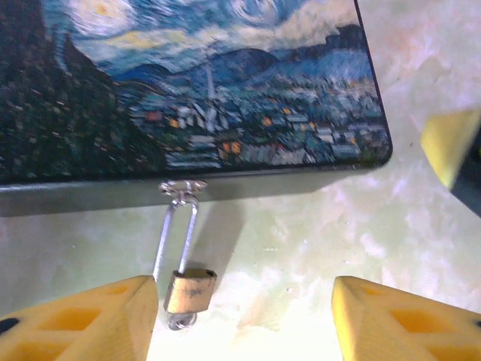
> What is the separation between the fingertips and the clasp at [183, 186]? Reply in plain English.
The distance separating the clasp at [183, 186] from the fingertips is 65mm.
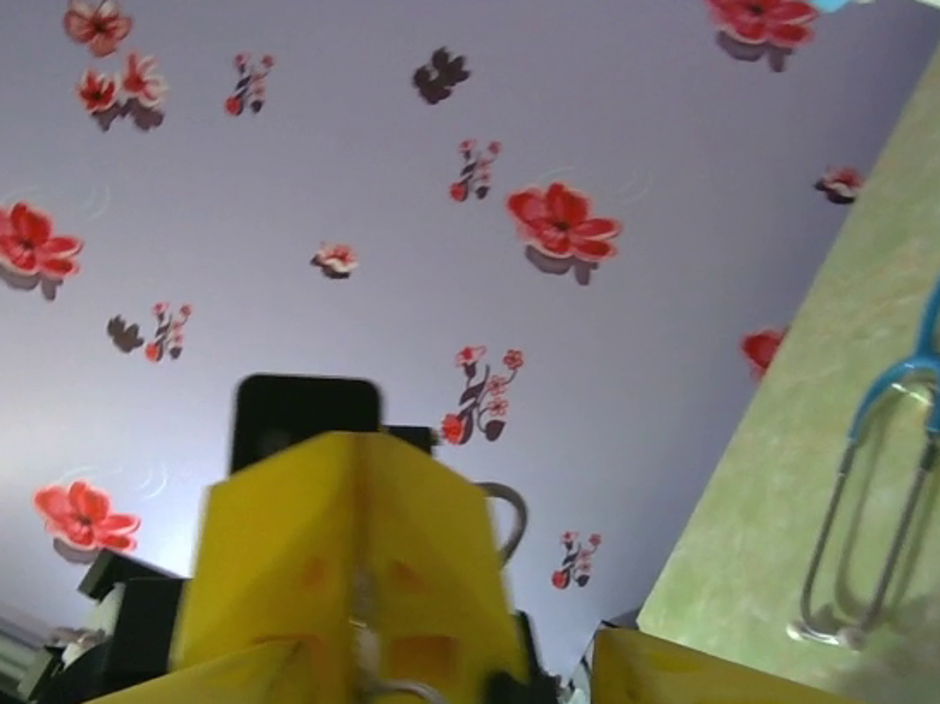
> What is the separation between the fingertips and the key at [364, 620]? Reply in plain English.
The distance separating the key at [364, 620] from the fingertips is 14mm.
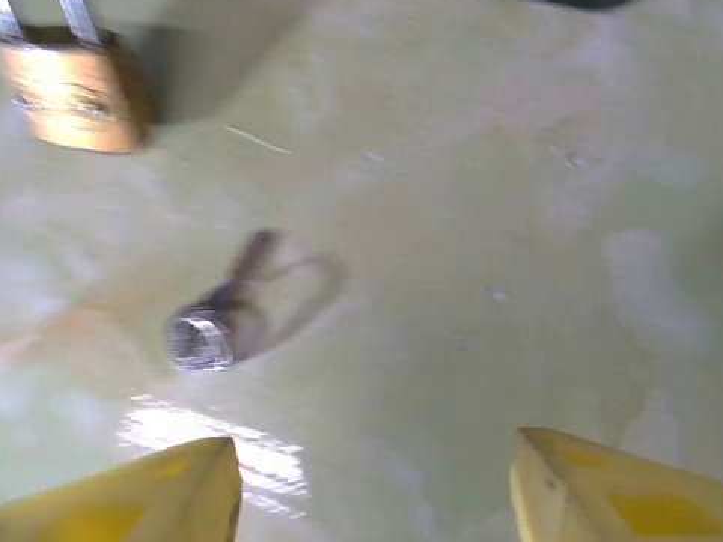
> What is the separation between the fingertips and the padlock at [71, 95]? Reply in plain English.
The distance separating the padlock at [71, 95] from the fingertips is 99mm.
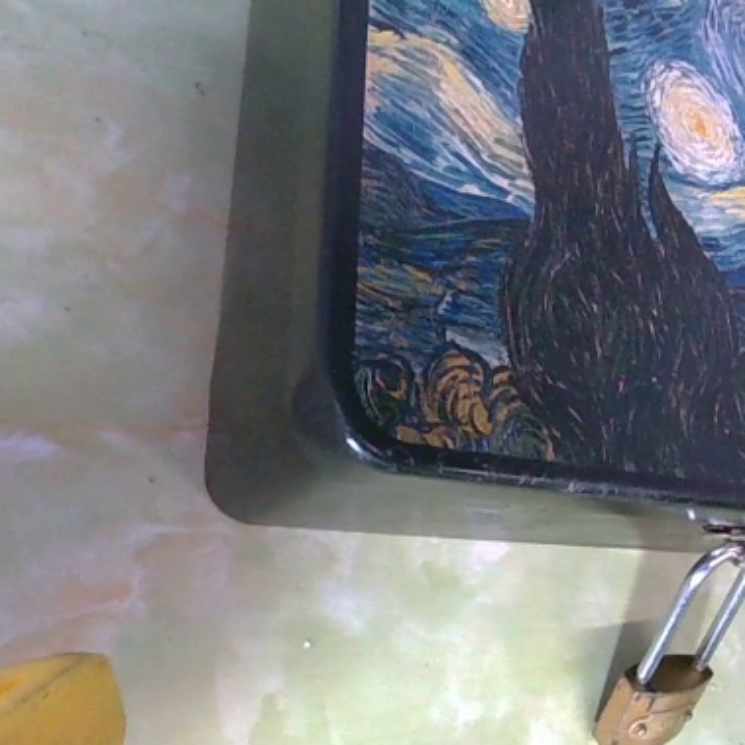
> What is the separation between the fingertips and the painted box at [647, 230]? Reply in plain English.
The distance separating the painted box at [647, 230] from the fingertips is 99mm.
